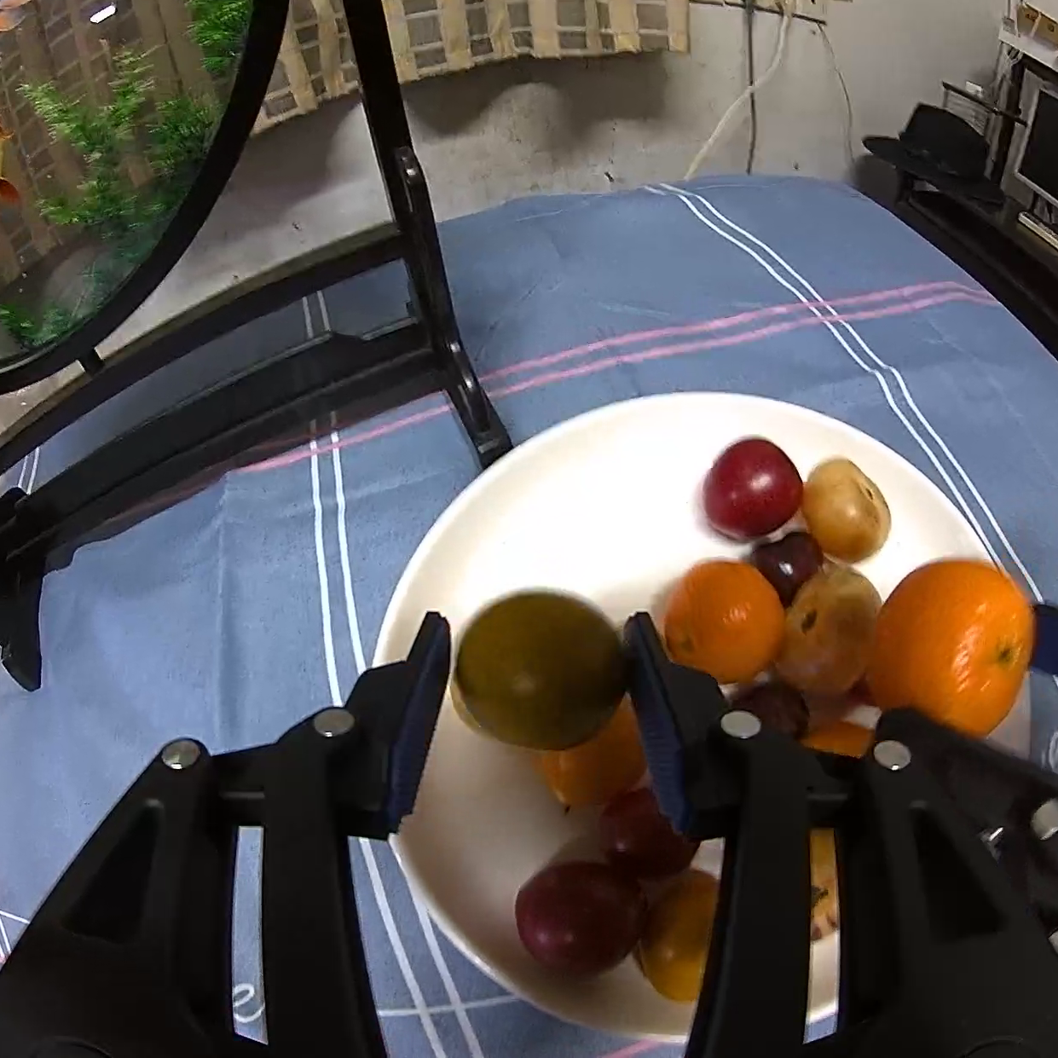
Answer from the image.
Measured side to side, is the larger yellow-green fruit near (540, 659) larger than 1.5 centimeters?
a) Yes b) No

a

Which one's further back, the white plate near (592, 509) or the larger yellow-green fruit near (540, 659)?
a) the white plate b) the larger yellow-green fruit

a

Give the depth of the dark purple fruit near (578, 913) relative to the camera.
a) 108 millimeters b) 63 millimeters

a

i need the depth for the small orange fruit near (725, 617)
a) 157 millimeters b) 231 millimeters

a

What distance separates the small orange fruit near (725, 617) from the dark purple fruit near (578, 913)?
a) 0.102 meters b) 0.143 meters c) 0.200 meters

a

